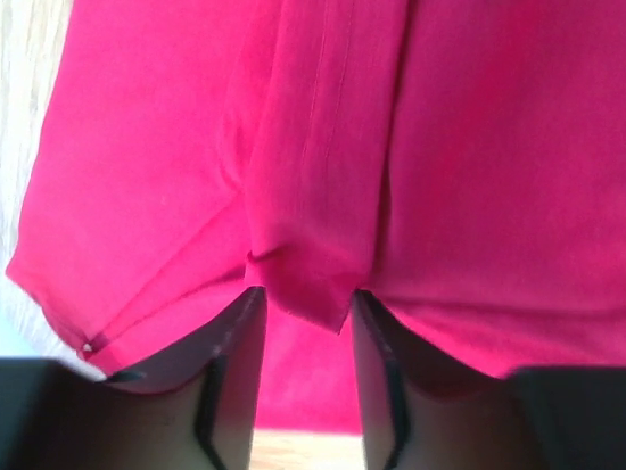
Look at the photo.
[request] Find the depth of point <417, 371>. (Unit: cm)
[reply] 7.8
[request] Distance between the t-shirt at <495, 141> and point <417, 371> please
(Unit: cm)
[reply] 6.0
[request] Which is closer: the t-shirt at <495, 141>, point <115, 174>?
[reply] t-shirt at <495, 141>
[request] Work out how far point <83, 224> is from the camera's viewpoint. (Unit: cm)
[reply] 27.2
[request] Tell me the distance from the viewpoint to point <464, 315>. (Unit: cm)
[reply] 13.7
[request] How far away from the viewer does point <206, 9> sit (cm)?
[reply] 13.6
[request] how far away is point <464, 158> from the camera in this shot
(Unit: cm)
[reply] 11.2
